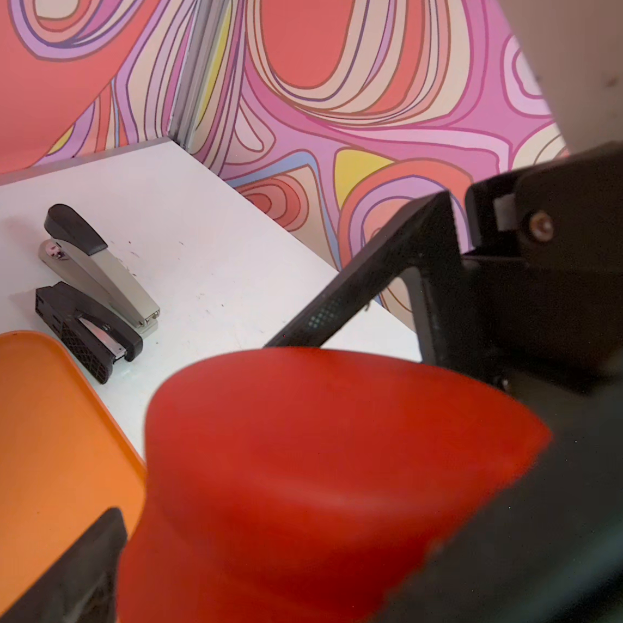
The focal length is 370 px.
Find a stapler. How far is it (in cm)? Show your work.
Position in the image: (95, 334)
Edge pixels: (50, 286), (119, 359)
Size in the image = sqrt((119 - 50)**2 + (359 - 286)**2) = 100 px
Real size ~ 9.8 cm
Depth = focal length * real size / size in the image = 370 * 9.8 / 100 = 36.3 cm
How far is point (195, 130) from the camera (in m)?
0.742
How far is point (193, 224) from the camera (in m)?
0.568
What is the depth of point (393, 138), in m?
0.583
